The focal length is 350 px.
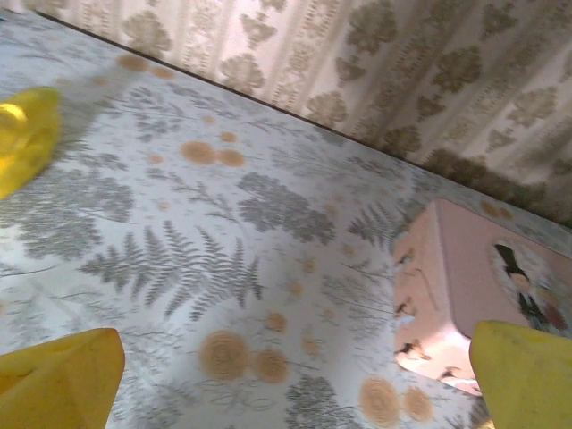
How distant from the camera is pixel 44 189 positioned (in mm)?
314

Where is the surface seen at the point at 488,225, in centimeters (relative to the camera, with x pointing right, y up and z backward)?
(23.1, -1.2, -40.1)

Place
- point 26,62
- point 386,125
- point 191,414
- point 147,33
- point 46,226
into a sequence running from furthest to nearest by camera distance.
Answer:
point 386,125 > point 147,33 > point 26,62 > point 46,226 > point 191,414

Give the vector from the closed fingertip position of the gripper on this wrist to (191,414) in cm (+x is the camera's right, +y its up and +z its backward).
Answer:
(-7.3, -11.1, -15.7)

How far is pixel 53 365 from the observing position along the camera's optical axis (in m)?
0.071

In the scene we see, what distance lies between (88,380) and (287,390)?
0.779ft

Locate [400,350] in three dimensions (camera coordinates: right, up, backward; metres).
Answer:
(0.111, -0.135, -0.344)

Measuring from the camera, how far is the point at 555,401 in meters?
0.065

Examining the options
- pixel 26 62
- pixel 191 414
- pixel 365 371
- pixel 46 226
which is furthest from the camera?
pixel 26 62

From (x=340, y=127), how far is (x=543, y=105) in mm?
308

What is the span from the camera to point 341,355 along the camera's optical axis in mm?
326

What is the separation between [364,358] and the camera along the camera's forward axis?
33.3cm

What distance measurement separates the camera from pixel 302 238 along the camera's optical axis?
39.8cm

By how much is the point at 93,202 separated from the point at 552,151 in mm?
686

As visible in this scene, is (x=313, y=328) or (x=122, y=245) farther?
(x=313, y=328)

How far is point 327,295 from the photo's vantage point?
1.190 ft

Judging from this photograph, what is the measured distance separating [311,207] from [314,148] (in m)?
0.122

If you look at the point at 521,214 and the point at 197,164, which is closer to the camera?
the point at 197,164

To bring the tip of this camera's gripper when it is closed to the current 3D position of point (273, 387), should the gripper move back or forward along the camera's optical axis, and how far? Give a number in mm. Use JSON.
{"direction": "forward", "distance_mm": 191}

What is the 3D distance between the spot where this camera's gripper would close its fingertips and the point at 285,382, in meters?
0.224

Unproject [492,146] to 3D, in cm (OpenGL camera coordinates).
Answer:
(34.4, 11.6, -58.2)

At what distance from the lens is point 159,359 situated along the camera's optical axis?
26.5 cm

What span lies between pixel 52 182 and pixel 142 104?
16.2 cm

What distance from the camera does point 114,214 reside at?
1.070 ft

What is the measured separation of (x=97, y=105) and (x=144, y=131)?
62 mm

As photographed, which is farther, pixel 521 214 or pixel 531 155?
pixel 521 214

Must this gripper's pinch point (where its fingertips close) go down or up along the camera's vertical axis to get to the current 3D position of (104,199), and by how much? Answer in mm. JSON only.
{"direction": "up", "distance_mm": 49}
